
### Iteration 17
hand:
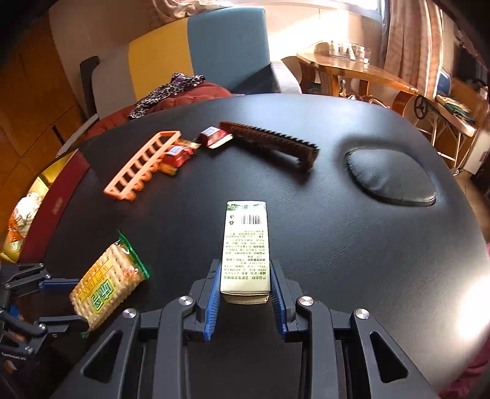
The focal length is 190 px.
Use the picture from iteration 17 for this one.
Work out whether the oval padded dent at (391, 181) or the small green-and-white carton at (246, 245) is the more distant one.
The oval padded dent.
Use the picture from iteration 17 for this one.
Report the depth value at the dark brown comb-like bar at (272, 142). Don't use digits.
Twenty-two centimetres.

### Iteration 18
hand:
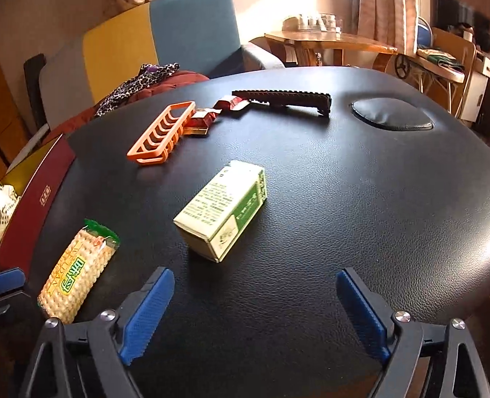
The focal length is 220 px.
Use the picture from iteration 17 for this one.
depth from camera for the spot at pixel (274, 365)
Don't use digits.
Ten centimetres.
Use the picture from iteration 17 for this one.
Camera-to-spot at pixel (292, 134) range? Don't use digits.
Twenty-six centimetres.
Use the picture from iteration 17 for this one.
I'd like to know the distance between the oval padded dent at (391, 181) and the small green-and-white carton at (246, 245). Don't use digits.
Twenty-one centimetres.
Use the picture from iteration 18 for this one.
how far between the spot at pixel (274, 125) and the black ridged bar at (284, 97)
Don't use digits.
Six centimetres.
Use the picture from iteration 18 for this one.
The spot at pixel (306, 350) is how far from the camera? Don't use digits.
Eleven centimetres.
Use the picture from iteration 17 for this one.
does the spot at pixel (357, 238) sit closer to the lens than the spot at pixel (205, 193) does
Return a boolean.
True
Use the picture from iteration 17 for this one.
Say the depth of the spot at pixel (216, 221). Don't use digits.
Eighteen centimetres.
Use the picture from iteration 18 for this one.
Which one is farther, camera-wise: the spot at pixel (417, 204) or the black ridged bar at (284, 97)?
The black ridged bar at (284, 97).
